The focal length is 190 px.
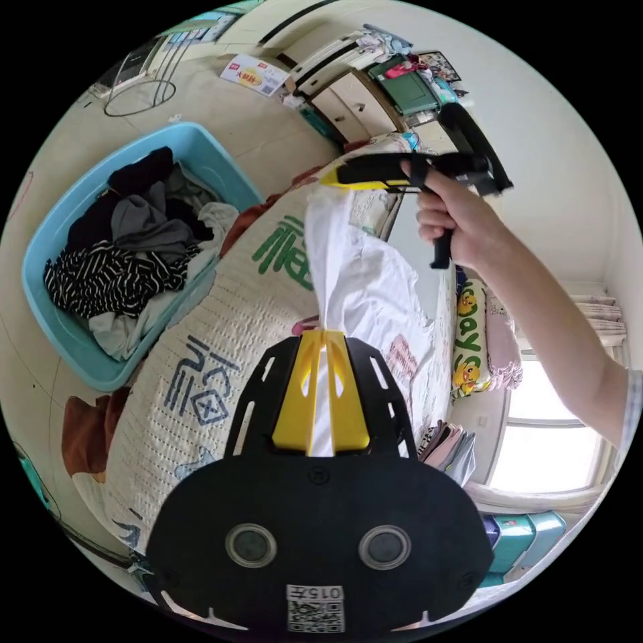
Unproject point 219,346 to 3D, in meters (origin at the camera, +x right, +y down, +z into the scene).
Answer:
(-0.109, 0.020, 0.179)

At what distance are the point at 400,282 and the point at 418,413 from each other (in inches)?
18.09

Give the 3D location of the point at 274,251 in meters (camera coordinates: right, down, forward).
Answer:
(-0.064, -0.101, 0.232)

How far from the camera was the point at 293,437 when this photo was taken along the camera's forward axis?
0.062m

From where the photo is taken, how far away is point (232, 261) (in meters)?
0.212

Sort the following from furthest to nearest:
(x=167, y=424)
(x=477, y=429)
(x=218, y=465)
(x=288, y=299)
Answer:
(x=477, y=429) > (x=288, y=299) > (x=167, y=424) > (x=218, y=465)

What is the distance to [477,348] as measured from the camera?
3.976ft

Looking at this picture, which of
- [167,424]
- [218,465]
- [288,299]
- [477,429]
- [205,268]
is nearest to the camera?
[218,465]

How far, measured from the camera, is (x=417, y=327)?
21.06 inches

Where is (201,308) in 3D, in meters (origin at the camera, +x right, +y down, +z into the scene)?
(-0.137, -0.022, 0.183)

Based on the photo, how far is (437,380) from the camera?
2.777ft

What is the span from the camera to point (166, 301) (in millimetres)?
333

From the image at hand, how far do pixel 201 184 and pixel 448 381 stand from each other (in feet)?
5.771

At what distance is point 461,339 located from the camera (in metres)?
1.347

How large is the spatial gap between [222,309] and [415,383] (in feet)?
1.788

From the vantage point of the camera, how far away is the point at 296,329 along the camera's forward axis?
0.800ft

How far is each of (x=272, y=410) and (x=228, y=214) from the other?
59.4 cm

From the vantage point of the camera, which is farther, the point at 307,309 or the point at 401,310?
the point at 401,310

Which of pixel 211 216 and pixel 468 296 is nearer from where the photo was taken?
pixel 211 216

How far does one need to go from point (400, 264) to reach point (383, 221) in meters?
0.137

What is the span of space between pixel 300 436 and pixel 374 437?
0.090 feet

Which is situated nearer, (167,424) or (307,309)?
(167,424)

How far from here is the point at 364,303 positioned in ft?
1.076
